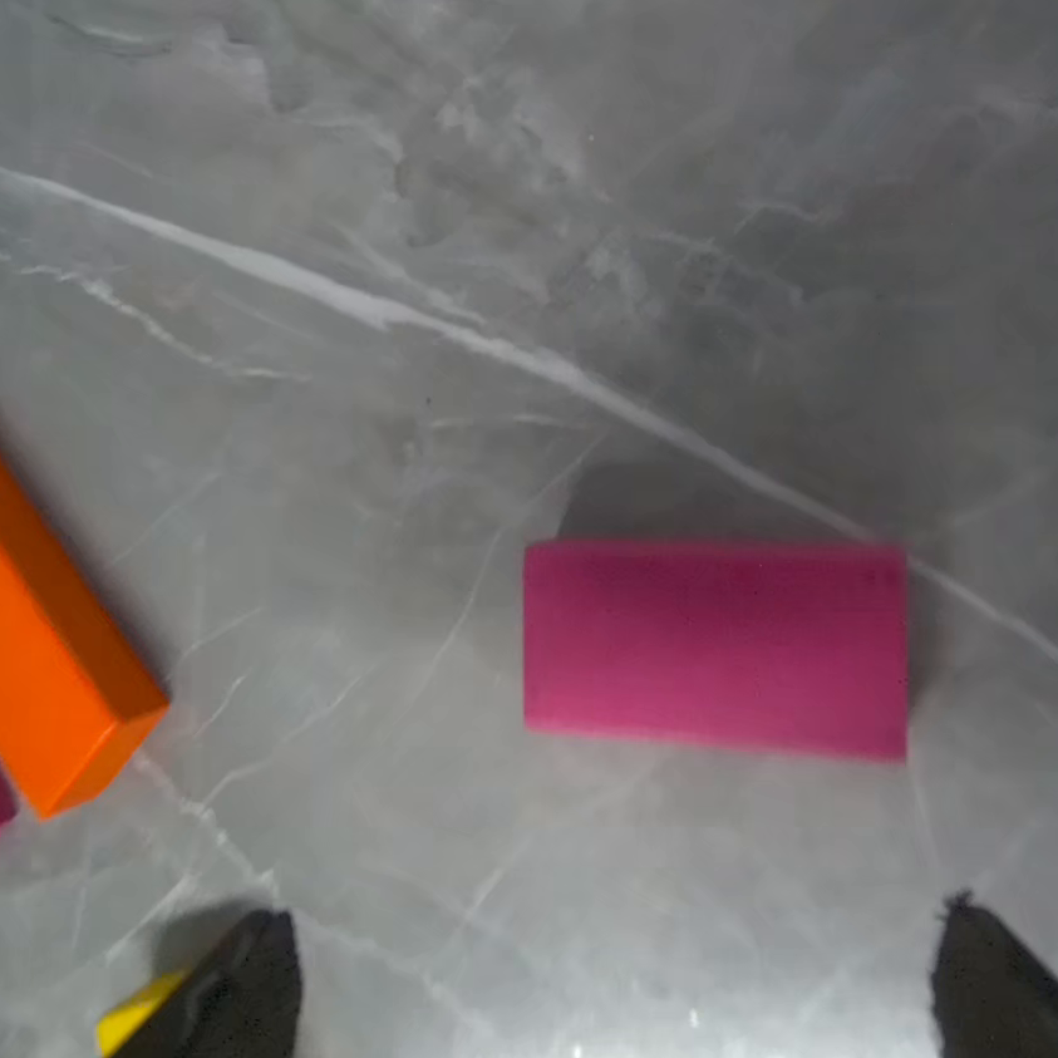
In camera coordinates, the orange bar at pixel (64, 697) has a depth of 17.2 centimeters.
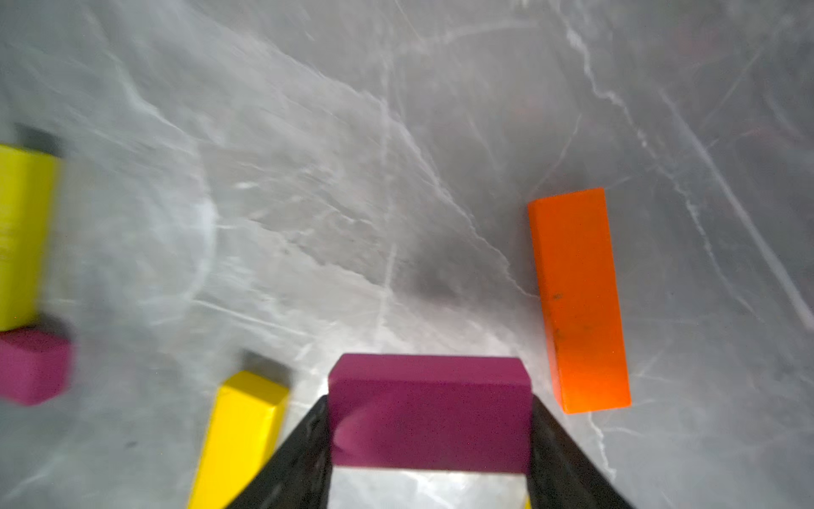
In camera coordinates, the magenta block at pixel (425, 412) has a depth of 8.5 centimeters.
